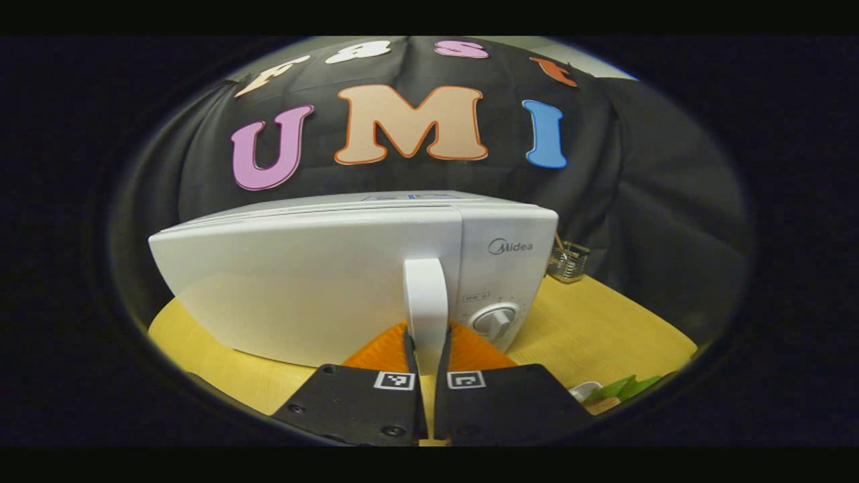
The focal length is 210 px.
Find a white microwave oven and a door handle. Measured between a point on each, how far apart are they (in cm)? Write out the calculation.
White microwave oven: pixel (349, 282), depth ≈ 12.9 cm
Door handle: pixel (425, 302), depth ≈ 11.0 cm
Difference across the image ≈ 4.9 cm
Depth difference = 12.9 − 11.0 = 1.9 cm
Distance = √(difference across the image² + depth difference²) = √(4.9² + 1.9²) = 5.3 cm
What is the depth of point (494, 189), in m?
0.519
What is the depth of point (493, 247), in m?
0.136
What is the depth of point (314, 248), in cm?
11.5
